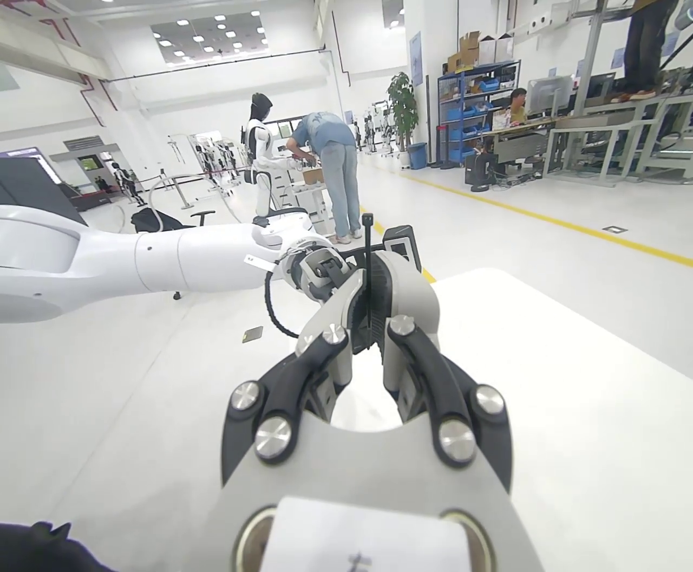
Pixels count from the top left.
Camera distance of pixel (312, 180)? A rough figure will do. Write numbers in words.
Two hundred seventy-seven centimetres.
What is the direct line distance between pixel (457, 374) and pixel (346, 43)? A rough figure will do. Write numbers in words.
Seven hundred forty-nine centimetres.
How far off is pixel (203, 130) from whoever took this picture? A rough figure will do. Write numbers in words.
Five hundred forty-eight centimetres.
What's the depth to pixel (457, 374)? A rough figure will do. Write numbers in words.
Eight centimetres.
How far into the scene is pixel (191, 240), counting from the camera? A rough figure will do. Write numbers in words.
Thirty-one centimetres.
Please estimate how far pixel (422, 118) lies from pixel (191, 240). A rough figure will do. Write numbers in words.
Five hundred sixty-three centimetres.
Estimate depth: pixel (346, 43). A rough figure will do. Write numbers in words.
Five hundred fifty centimetres.
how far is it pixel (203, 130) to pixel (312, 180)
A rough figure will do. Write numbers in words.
Four hundred sixty-one centimetres.
